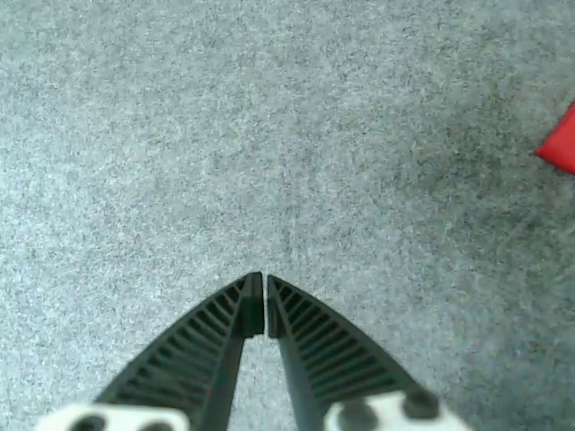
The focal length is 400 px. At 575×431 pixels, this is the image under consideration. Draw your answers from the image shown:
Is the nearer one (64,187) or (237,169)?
(237,169)

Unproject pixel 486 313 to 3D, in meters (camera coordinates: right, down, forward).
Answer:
(0.130, 0.063, 0.264)

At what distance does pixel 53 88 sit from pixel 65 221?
120mm

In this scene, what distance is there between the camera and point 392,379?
83 millimetres

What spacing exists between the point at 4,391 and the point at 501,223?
1.352 ft

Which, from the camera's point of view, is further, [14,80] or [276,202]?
[14,80]

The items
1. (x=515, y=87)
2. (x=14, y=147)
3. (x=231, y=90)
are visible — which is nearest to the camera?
(x=515, y=87)

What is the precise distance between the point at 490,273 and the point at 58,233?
33.4cm

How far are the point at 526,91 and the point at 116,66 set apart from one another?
318mm

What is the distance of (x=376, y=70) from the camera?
297 mm

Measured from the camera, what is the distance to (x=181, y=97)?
0.331 m

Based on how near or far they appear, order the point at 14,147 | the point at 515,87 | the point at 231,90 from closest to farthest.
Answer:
the point at 515,87
the point at 231,90
the point at 14,147

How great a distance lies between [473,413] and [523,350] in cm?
5.1

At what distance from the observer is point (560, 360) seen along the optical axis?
25.1 centimetres

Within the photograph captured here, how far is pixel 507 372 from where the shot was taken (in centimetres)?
25.8

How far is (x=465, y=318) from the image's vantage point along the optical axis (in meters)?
0.266

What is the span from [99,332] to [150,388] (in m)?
0.280

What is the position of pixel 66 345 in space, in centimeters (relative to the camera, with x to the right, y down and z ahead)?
(-17.8, 10.5, 33.1)

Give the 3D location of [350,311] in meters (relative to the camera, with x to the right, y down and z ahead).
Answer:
(0.045, 0.066, 0.283)

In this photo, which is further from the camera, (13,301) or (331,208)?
(13,301)

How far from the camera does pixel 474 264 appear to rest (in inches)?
10.56

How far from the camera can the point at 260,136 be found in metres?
0.312

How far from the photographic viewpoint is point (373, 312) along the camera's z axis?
0.279m
